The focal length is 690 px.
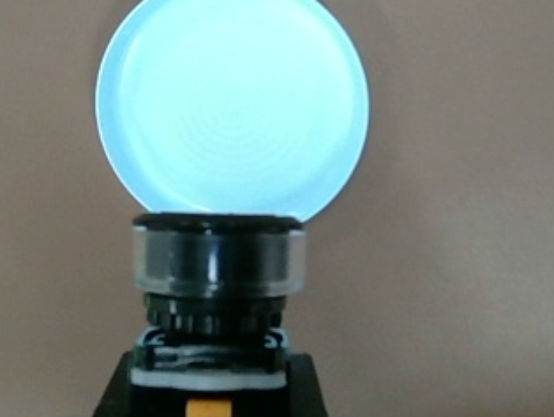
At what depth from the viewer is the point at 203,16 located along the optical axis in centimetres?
45.6

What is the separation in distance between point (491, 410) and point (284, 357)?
45.4 centimetres

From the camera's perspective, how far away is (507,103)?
0.47m

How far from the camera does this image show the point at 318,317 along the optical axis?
529 mm

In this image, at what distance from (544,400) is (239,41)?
35.9cm

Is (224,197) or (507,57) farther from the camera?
(224,197)

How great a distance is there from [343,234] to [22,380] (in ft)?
0.94

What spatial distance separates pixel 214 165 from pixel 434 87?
0.16 metres

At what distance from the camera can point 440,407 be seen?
0.55 metres

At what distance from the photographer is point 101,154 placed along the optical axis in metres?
0.49

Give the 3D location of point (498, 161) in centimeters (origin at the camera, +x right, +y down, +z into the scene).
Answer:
(15.6, -3.4, 48.4)

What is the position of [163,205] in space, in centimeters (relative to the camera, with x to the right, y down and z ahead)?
(-8.2, -0.2, 49.2)

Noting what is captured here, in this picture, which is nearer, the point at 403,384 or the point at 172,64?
the point at 172,64

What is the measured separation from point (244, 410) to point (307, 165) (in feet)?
1.18

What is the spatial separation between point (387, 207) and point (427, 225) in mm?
32

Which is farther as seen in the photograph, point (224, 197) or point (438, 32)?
point (224, 197)

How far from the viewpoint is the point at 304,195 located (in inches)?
19.27

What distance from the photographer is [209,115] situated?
0.48 m

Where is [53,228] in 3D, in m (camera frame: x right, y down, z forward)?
(-0.169, 0.015, 0.515)

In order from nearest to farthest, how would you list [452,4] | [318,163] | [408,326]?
1. [452,4]
2. [318,163]
3. [408,326]

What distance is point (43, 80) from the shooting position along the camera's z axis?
1.572 feet

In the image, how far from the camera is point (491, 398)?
545mm

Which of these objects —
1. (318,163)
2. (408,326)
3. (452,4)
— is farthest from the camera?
(408,326)
